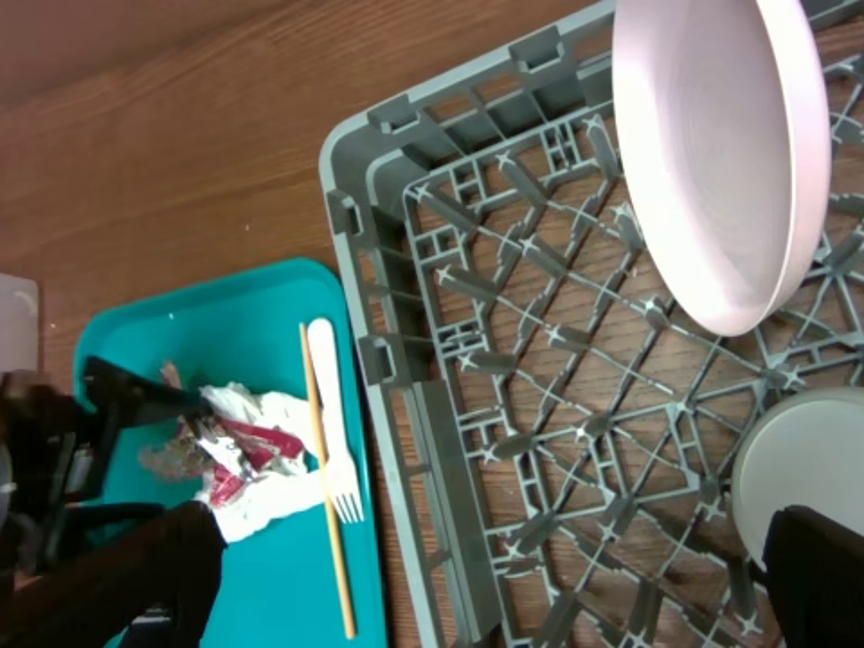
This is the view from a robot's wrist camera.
Prompt: How far ahead along the tool axis is the plate at 719,80 from the TCP? Answer in a sentence.
Response: Only counting the approach direction, the plate at 719,80 is forward of the fingertip plane by 21.0cm.

Prompt: How far in the gripper's pointing direction does the fork at 323,341 lie beyond the fingertips? Answer in a sentence.
Response: The forward offset of the fork at 323,341 from the gripper's fingertips along the gripper's axis is 33.7cm.

Prompt: In image terms, is the plate at 719,80 left of the end effector?
Response: Nope.

